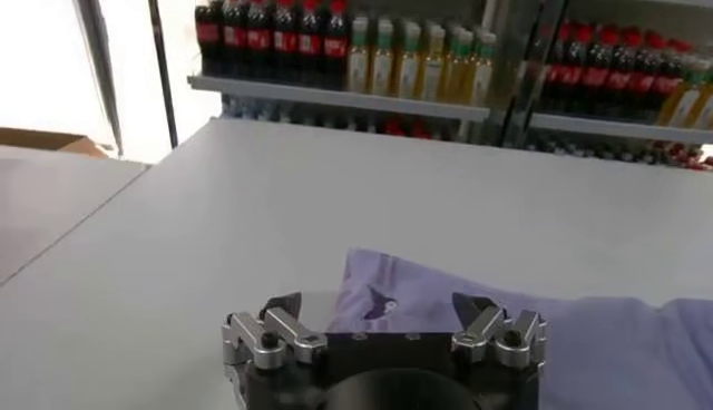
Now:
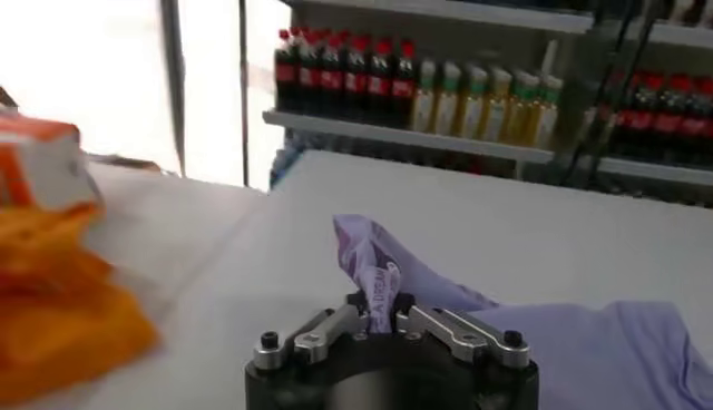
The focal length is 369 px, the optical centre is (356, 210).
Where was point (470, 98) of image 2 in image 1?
[406, 56]
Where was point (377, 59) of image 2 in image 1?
[305, 16]
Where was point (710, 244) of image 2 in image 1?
[605, 195]
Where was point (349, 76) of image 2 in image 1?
[277, 34]
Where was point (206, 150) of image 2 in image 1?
[143, 121]
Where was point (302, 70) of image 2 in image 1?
[226, 29]
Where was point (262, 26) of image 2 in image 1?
out of view
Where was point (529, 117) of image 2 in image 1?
[466, 74]
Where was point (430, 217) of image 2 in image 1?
[329, 182]
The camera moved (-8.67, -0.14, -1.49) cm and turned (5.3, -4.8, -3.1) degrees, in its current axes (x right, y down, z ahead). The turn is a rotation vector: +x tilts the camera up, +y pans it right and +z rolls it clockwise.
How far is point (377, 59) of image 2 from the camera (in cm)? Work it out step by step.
Match in image 1: (305, 16)
Lens distortion: small
Corrected for the turn = (305, 16) rotated by (-5.3, 4.8, 3.1) degrees = (347, 57)
Parallax in x = 347 - 377 = -30 px
Pixels from centre = 347 - 356 = -9 px
Depth = (focal length * move right - pixels from centre * move ahead) / parallax = (369 * (-8.67) - (-9) * (-1.49)) / (-30) = (-3199.23 - 13.41) / (-30) = -3212.64 / (-30) = 107.1 cm
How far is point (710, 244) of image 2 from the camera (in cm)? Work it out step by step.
Match in image 1: (605, 195)
Lens distortion: small
Corrected for the turn = (605, 195) rotated by (-5.3, 4.8, 3.1) degrees = (653, 245)
Parallax in x = 653 - 710 = -57 px
Pixels from centre = 653 - 356 = 297 px
Depth = (focal length * move right - pixels from centre * move ahead) / parallax = (369 * (-8.67) - 297 * (-1.49)) / (-57) = (-3199.23 - (-442.53)) / (-57) = -2756.7 / (-57) = 48.4 cm
